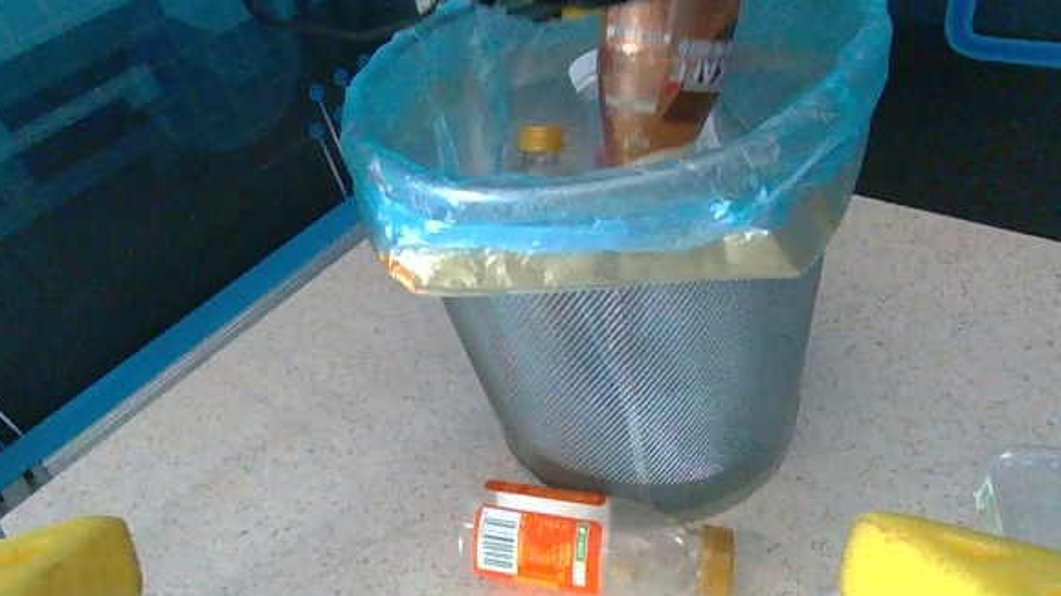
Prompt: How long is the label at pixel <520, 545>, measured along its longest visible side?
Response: 7.4 cm

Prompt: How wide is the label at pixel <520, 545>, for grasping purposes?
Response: 4.1 cm

